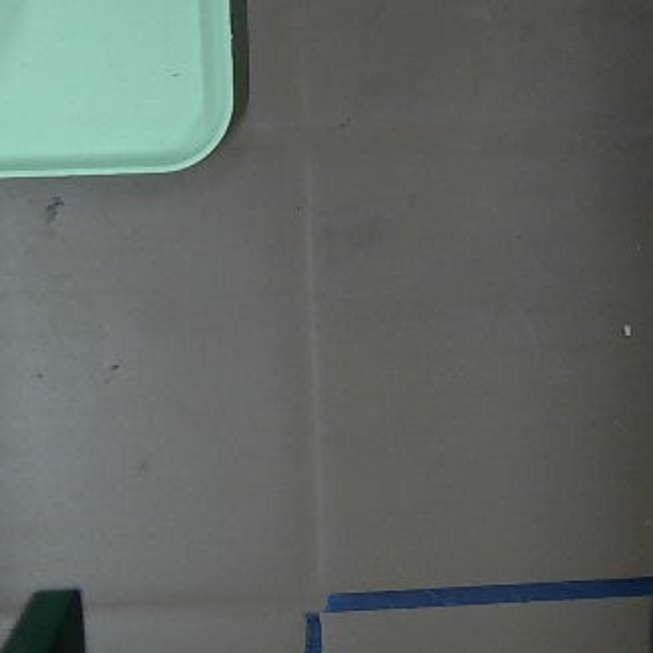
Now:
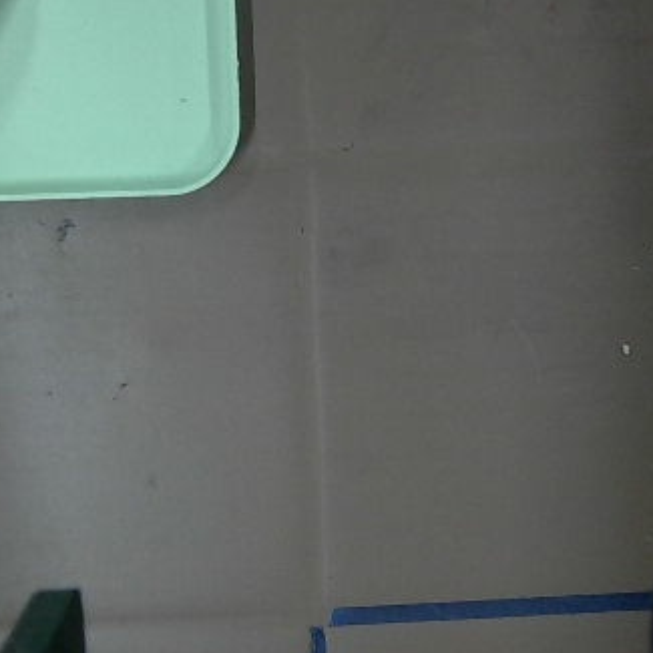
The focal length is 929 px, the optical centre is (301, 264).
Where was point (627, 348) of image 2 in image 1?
[629, 330]
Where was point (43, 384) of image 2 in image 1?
[32, 366]
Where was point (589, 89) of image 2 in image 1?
[591, 64]
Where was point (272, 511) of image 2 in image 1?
[266, 495]
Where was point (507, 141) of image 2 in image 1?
[507, 118]
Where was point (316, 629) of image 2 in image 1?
[311, 615]
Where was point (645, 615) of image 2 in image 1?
[645, 603]
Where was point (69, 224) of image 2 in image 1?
[58, 202]
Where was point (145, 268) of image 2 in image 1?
[137, 247]
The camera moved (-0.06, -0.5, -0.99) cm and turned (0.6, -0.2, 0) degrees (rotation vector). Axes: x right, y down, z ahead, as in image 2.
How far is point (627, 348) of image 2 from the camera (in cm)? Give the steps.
Match in image 1: (629, 330)
Lens distortion: small
With the camera's turn undone = (629, 330) rotated by (-0.6, 0.2, 0) degrees = (633, 340)
Shift in y = 340 − 348 = -8 px, too small to triangulate
Depth by eye ≈ 47.0 cm
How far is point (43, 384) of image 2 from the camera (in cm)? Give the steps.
Match in image 1: (32, 366)
Lens distortion: small
With the camera's turn undone = (32, 366) rotated by (-0.6, 0.2, 0) degrees = (35, 376)
Shift in x = 35 − 43 = -8 px, too small to triangulate
Depth by eye ≈ 46.3 cm
